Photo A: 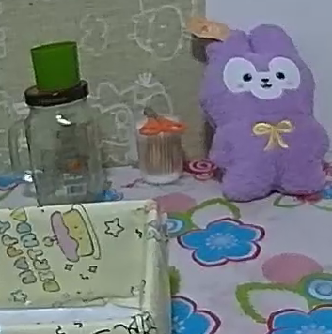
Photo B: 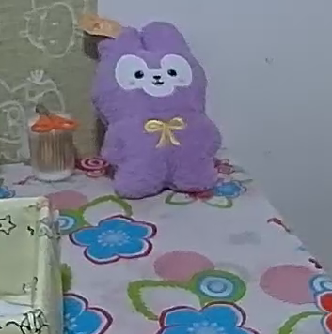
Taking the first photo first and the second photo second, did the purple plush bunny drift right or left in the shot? left
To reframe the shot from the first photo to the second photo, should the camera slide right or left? right
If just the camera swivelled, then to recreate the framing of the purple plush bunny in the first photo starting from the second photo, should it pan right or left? left
